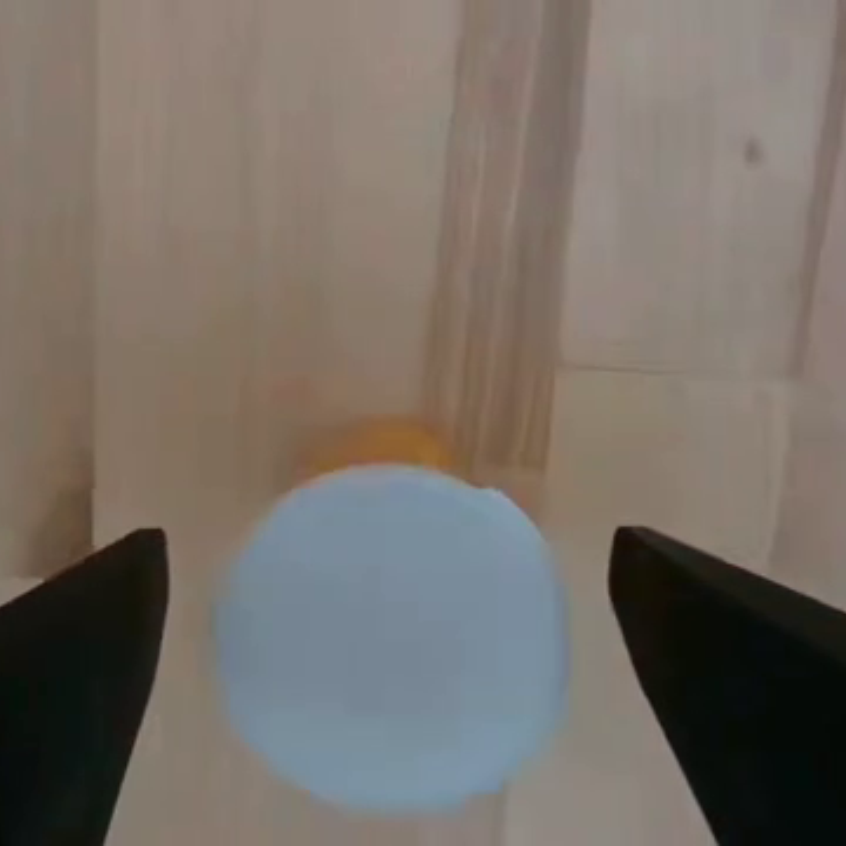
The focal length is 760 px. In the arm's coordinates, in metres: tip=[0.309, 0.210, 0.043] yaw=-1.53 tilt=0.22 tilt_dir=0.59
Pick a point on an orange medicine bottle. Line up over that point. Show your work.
Orange medicine bottle: pixel (386, 633)
Going straight down, the gripper lands at: (386, 556)
Error right in the picture ≈ 0.001 m
Error up in the picture ≈ -0.004 m
Picture right, in the arm's axes = (cos(yaw), sin(yaw)) = (cos(-1.53), sin(-1.53)) = (0.041, -0.999)
Picture up, in the arm's axes = (-sin(yaw), cos(yaw)) = (0.999, 0.041)
Move = error right * picture right + error up * picture up = 0.001 * (0.041, -0.999) + (-0.004) * (0.999, 0.041) = (-0.004, -0.001) m
Goal = tip + move = (0.309, 0.210) + (-0.004, -0.001) = (0.305, 0.209) m
Distance to move = sqrt((-0.004)^2 + (-0.001)^2) = 0.004 m
Lined up before moving (within 0.02 m)? 0.004 < 0.02, so yes
